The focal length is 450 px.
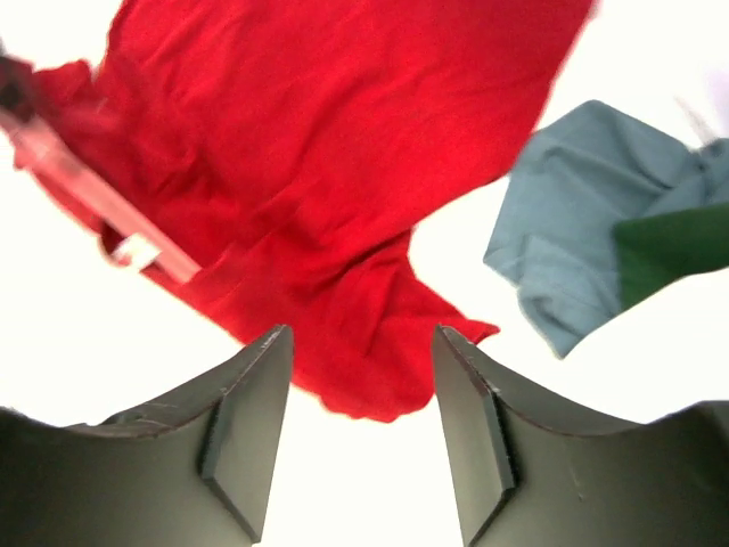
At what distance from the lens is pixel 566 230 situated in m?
0.424

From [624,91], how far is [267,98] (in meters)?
0.374

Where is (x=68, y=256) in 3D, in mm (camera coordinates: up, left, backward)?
(14, 283, -432)

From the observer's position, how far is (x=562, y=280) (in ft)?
1.322

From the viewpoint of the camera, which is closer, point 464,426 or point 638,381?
point 464,426

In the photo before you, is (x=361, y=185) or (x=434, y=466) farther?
(x=361, y=185)

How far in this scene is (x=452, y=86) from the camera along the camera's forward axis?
1.517 ft

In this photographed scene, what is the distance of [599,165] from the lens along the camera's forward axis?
0.436m

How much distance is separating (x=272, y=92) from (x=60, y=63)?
0.228 metres

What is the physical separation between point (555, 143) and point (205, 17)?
38.8cm

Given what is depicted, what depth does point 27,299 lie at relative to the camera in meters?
0.424

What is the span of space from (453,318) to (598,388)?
130mm

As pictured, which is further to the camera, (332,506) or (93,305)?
(93,305)

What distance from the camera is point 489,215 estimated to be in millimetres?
441

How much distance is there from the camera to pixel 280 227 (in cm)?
42.6

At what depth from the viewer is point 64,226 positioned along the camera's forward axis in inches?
17.20

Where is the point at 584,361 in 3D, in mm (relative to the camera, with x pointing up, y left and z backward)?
(-76, -189, -376)
